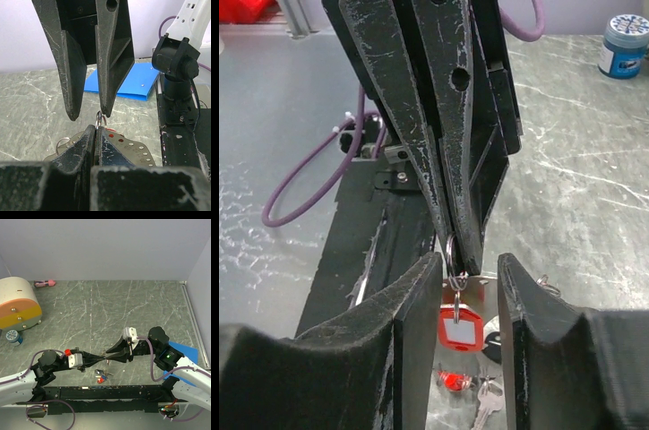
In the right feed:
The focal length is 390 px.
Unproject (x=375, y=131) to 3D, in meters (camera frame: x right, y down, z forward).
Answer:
(-0.077, -0.111, 0.536)

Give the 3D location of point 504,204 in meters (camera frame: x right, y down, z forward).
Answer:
(0.083, -0.012, 0.451)

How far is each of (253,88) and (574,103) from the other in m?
0.493

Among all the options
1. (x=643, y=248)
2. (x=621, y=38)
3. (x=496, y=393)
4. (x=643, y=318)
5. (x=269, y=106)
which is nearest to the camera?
(x=643, y=318)

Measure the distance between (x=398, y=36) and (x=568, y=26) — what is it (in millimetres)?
607

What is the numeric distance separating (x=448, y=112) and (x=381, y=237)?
11.57 inches

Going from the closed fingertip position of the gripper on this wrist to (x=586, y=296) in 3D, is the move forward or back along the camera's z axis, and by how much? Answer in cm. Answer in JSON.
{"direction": "forward", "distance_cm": 22.1}

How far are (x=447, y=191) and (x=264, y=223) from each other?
37.1 centimetres

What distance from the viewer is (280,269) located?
1.425 ft

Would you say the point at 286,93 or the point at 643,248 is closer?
the point at 643,248

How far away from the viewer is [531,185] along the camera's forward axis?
1.513ft

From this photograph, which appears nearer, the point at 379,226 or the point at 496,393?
the point at 496,393

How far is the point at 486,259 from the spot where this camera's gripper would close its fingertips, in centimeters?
26.7

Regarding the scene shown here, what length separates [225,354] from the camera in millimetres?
35

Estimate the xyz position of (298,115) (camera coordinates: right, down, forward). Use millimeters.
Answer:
(-192, -142, 585)

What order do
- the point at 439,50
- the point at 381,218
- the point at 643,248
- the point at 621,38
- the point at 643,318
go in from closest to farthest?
1. the point at 643,318
2. the point at 439,50
3. the point at 643,248
4. the point at 381,218
5. the point at 621,38

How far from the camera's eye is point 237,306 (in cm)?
41.5

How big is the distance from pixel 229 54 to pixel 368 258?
1.673 feet

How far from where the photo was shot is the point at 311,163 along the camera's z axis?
524mm

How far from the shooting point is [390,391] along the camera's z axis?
74 mm

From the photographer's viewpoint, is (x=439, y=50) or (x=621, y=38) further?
(x=621, y=38)

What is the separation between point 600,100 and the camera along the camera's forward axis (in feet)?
1.759

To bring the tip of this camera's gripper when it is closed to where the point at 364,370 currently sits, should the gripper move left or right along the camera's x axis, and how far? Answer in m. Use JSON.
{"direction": "left", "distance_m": 0.024}

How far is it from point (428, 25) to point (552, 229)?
0.313 meters

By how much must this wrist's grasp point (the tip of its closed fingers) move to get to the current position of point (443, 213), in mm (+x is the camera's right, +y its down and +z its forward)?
(-10, -19, 13)

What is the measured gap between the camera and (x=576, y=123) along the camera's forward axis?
515mm

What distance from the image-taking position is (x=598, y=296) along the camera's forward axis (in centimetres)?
36.9
